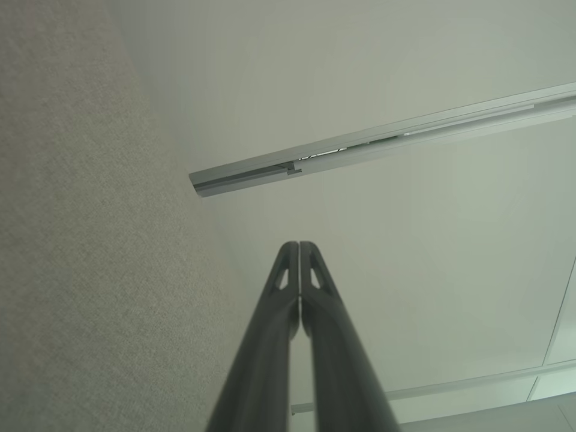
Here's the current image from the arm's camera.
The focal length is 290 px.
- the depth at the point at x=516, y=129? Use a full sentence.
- The estimated depth of the point at x=516, y=129 from the camera is 637 millimeters.
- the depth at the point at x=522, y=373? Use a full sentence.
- The estimated depth of the point at x=522, y=373 from the camera is 1030 millimeters.
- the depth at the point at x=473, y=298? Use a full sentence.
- The estimated depth of the point at x=473, y=298 from the camera is 870 millimeters.
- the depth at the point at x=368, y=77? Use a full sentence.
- The estimated depth of the point at x=368, y=77 from the camera is 618 millimeters.
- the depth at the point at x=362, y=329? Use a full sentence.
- The estimated depth of the point at x=362, y=329 from the camera is 947 millimeters.
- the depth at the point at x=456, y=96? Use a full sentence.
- The estimated depth of the point at x=456, y=96 from the camera is 626 millimeters.
